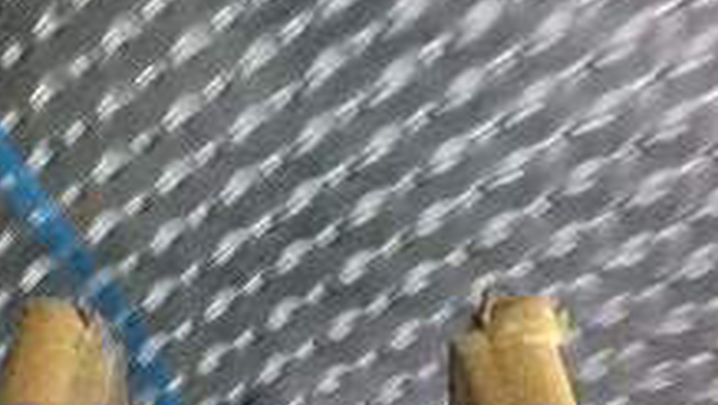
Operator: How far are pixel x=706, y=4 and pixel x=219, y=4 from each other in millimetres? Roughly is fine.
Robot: 131
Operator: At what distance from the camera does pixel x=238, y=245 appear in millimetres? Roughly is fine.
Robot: 304
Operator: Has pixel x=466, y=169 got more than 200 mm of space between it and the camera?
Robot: yes
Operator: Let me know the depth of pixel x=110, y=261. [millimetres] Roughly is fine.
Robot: 305
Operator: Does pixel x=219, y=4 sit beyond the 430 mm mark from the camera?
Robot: no
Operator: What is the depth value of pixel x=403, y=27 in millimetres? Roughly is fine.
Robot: 277
